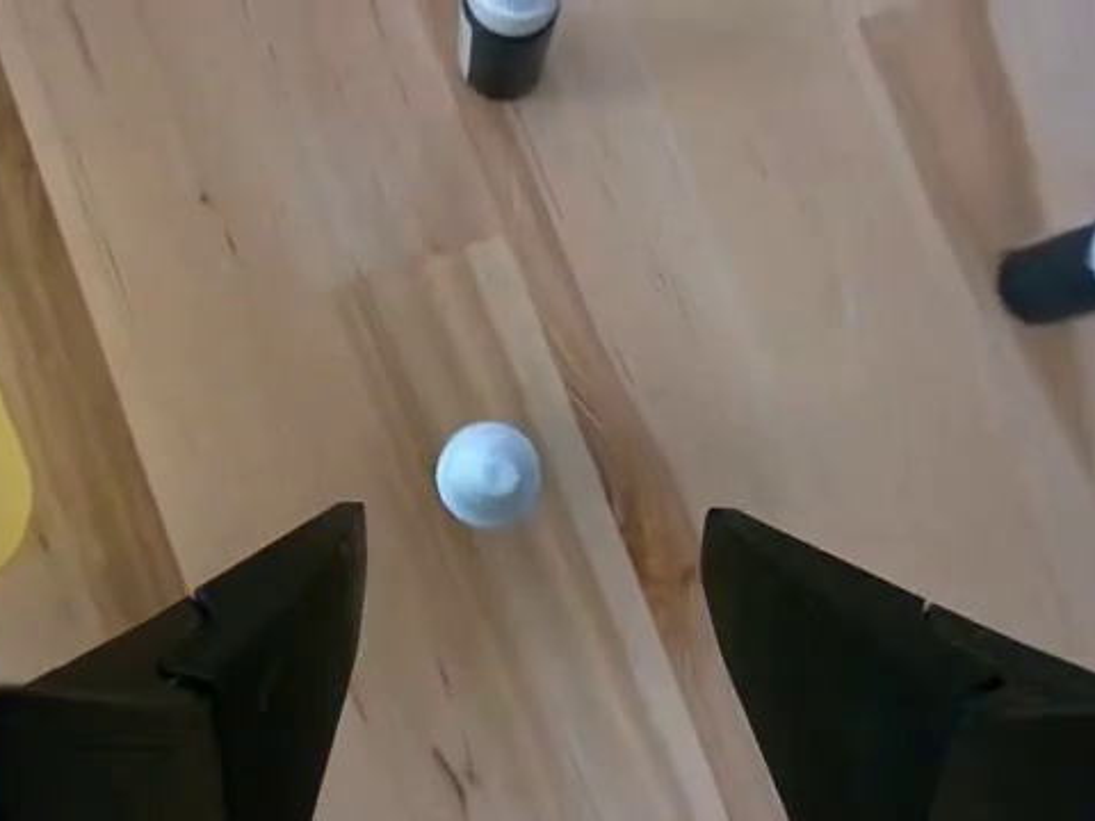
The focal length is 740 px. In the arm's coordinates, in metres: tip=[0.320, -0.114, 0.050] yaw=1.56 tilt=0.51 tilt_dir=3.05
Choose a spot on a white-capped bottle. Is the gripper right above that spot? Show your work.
White-capped bottle: at (487, 473)
Spot straight below the gripper: (523, 543)
Gap right in the image ≈ -0.009 m
Gap up in the image ≈ 0.011 m
Image right, in the arm's axes = (cos(yaw), sin(yaw)) = (cos(1.56), sin(1.56)) = (0.011, 1.000)
Image up, in the arm's axes = (-sin(yaw), cos(yaw)) = (-1.000, 0.011)
Move = gap right * image right + gap up * image up = -0.009 * (0.011, 1.000) + 0.011 * (-1.000, 0.011) = (-0.011, -0.009) m
Target = tip + move = (0.320, -0.114) + (-0.011, -0.009) = (0.309, -0.123) m
Length of the move = sqrt((-0.011)^2 + (-0.009)^2) = 0.014 m
Lined up (within 0.02 m)? 0.014 < 0.02, so yes
